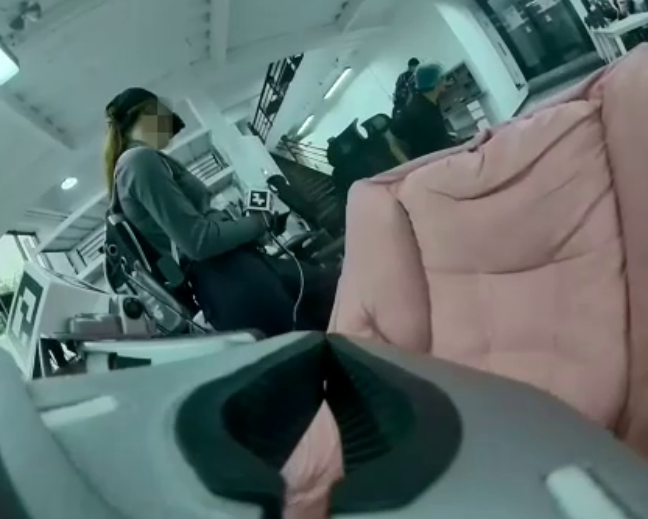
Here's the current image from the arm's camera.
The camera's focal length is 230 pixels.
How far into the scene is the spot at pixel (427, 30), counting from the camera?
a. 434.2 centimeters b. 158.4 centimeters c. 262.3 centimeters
c
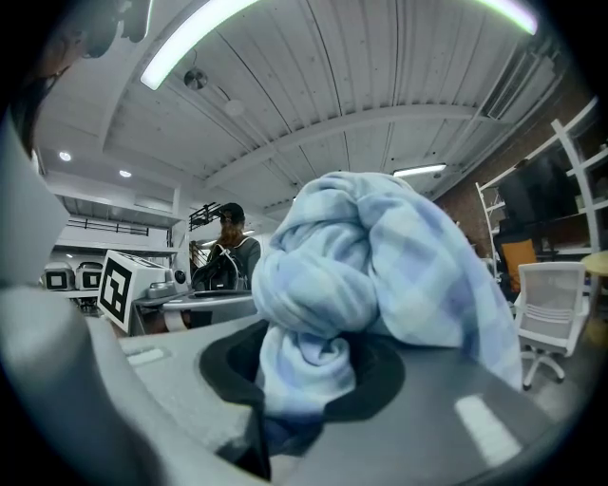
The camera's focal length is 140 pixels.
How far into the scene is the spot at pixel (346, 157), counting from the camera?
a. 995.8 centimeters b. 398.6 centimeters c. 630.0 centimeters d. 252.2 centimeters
d
